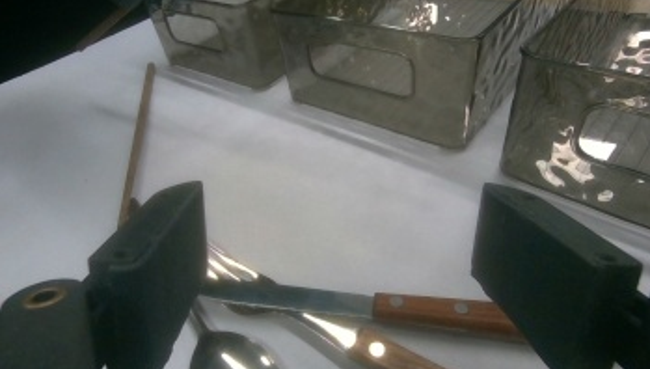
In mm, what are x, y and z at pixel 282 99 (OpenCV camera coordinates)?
(-37, -72, 342)

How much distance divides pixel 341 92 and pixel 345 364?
18.6 cm

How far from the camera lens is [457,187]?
0.244 m

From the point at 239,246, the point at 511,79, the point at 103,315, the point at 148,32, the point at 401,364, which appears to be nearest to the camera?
the point at 103,315

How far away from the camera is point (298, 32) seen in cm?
28.2

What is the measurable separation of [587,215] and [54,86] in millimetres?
494

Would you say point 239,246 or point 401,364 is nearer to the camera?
point 401,364

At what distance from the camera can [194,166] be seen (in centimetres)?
29.0

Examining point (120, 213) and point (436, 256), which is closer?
point (436, 256)

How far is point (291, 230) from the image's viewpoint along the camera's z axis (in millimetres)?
236

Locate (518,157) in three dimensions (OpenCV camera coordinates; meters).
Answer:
(0.106, -0.015, 0.227)

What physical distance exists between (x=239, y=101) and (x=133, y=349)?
305 mm

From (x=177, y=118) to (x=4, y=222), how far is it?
14.8 cm

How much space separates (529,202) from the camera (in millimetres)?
90

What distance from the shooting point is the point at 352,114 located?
30.0 cm

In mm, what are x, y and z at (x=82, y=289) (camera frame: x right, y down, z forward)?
(-38, 17, 62)

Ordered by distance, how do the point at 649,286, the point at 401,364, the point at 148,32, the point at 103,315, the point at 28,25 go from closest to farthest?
1. the point at 103,315
2. the point at 401,364
3. the point at 649,286
4. the point at 148,32
5. the point at 28,25

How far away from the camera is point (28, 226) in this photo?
0.871ft

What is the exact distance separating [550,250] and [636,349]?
19mm

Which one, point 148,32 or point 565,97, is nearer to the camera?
point 565,97

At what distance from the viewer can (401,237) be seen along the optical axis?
0.728 ft

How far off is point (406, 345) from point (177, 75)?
34.2 cm

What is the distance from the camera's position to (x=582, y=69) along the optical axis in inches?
6.97
